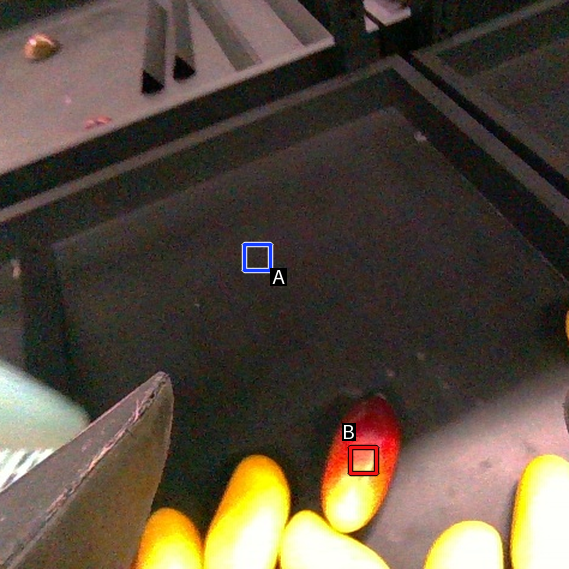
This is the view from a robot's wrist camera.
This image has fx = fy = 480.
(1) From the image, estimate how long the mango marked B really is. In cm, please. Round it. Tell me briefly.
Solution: Around 12cm, longest side.
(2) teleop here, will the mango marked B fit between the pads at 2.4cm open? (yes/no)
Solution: No.
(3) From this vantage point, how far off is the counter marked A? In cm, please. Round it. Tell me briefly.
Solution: Close to 64cm.
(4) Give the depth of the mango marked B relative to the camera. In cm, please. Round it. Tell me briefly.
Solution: Somewhere near 41cm.
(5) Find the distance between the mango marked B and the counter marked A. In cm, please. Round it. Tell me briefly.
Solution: Estimated: 32cm.
